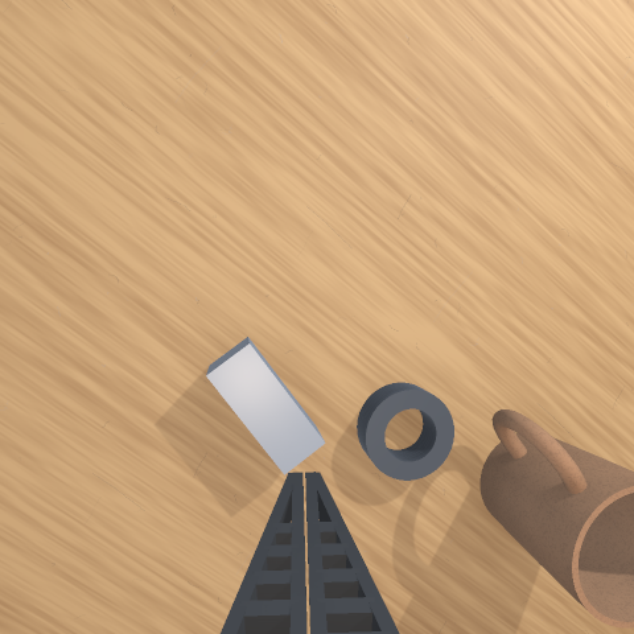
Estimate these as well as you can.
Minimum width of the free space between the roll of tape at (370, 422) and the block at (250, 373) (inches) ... 1.0 inches
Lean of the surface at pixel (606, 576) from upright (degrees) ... 2°
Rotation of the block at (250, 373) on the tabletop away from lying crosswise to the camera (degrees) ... 54°
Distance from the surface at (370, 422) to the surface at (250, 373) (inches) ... 3.1 inches
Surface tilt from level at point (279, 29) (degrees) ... 0°
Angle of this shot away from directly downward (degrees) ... 11°
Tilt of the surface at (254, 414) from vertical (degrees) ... 90°
